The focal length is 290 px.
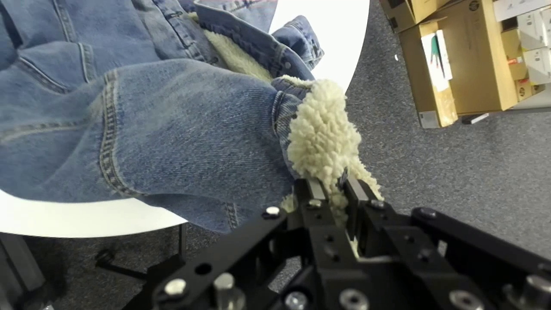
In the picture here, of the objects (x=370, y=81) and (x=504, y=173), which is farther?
(x=504, y=173)

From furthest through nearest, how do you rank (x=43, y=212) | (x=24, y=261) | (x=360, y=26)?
(x=24, y=261)
(x=360, y=26)
(x=43, y=212)

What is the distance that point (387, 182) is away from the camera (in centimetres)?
178.5

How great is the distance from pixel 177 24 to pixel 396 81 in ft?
5.062

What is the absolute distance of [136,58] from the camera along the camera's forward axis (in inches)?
21.48

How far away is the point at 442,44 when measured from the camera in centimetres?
169.2

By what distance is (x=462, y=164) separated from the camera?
6.657 feet

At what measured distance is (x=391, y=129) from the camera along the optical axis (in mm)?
1782

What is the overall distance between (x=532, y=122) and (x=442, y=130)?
999 mm

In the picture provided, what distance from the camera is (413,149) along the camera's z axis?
185.9 cm

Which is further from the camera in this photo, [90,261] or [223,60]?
[90,261]

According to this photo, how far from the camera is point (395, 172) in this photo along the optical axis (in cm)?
180.9

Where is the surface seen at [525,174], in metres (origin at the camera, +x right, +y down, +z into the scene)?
(1.985, 0.152, 2.298)

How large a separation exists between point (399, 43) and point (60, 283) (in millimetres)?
2074

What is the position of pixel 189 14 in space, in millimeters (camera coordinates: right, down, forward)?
(-159, -273, 575)

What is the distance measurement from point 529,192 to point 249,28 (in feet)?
9.098

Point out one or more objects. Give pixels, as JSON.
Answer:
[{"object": "denim", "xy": [206, 125]}, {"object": "fleece", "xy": [323, 128]}]

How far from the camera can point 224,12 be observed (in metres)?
0.552
